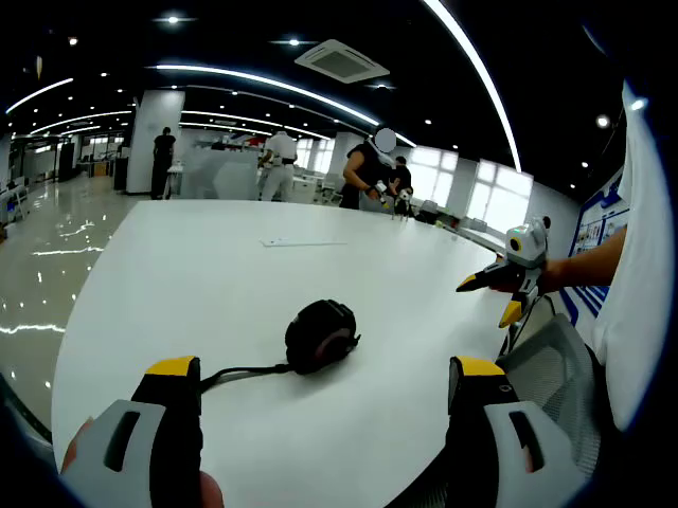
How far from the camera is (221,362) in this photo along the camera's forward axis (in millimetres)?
227

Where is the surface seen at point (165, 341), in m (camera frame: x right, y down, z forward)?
(-0.221, 0.109, 0.219)

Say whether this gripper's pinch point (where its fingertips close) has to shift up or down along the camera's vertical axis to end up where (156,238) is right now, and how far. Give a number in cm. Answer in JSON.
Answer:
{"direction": "up", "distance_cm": 11.3}

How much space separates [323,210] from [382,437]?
1210mm

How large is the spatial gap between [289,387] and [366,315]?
8.35 inches

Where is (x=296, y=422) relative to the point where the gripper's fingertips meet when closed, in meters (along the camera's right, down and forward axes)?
(-0.042, 0.109, 0.066)

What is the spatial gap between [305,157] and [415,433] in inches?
254.89

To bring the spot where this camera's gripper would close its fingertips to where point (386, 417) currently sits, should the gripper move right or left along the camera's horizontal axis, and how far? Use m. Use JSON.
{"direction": "right", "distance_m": 0.057}

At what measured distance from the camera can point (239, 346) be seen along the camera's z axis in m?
0.26

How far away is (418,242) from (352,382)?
0.97 meters

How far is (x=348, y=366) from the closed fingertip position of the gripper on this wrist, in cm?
18.2

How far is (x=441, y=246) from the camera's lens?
3.857ft

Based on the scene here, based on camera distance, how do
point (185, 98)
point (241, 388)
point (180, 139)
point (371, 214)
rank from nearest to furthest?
point (241, 388)
point (371, 214)
point (185, 98)
point (180, 139)

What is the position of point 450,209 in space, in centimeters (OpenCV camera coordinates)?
(315.1, -133.8, 535.0)

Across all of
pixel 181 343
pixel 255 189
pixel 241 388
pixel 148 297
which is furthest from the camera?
pixel 255 189

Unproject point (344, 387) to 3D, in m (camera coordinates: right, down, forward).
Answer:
(0.014, 0.157, 0.240)

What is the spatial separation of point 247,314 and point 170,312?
5.01 inches

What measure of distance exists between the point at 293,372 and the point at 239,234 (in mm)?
503

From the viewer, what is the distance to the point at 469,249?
1.37 meters

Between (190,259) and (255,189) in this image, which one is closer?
(190,259)

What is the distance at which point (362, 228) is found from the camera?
107.6cm

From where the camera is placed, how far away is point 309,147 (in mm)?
5791

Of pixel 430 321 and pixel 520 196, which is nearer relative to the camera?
pixel 430 321

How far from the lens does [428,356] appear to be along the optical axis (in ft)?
1.05

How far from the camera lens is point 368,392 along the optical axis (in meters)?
0.24

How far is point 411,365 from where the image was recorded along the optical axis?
0.964ft

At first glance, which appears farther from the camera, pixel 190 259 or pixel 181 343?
pixel 190 259
